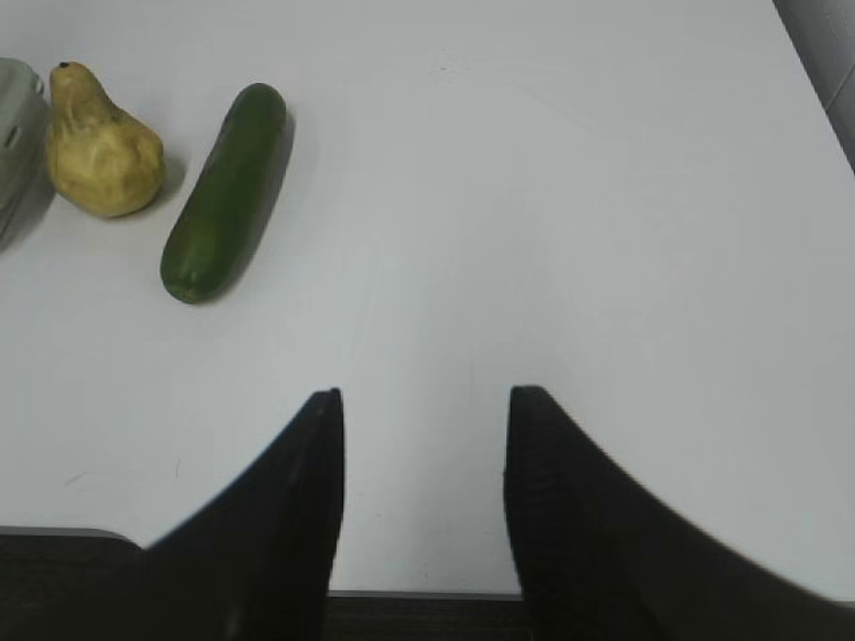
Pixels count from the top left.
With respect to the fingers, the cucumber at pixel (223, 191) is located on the left.
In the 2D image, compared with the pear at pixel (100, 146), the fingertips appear lower.
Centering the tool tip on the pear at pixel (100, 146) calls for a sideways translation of 18.5 centimeters to the left.
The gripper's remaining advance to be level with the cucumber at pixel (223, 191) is 29.0 centimeters.
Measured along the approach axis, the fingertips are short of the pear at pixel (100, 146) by 29.7 centimeters.
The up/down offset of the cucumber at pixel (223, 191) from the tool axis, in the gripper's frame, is 3.3 centimeters down.
